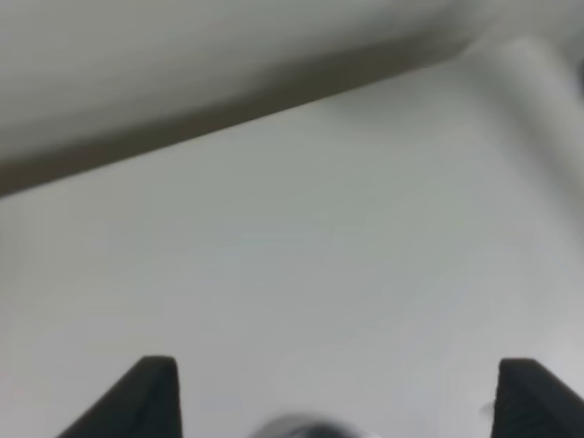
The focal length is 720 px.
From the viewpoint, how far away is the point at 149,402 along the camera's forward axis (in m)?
0.10

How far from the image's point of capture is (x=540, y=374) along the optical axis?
4.28 inches

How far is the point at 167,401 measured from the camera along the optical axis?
108 millimetres

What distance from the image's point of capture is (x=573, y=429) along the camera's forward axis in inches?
3.68

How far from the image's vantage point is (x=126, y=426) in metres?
0.09
